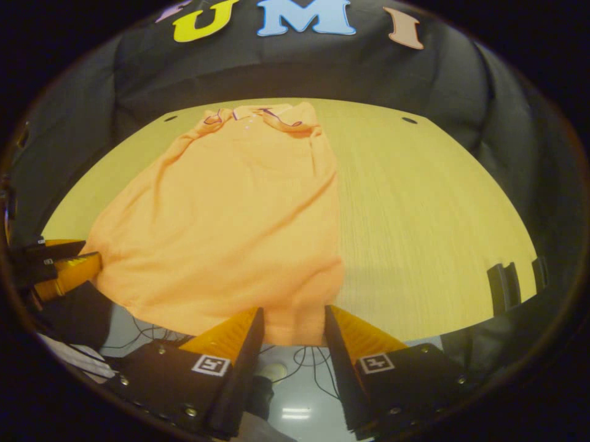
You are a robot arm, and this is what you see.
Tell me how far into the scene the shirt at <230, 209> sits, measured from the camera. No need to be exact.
0.21 m

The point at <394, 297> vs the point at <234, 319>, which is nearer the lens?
the point at <234, 319>

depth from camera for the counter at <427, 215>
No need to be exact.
0.21 m

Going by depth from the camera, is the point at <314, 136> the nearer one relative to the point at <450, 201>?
no

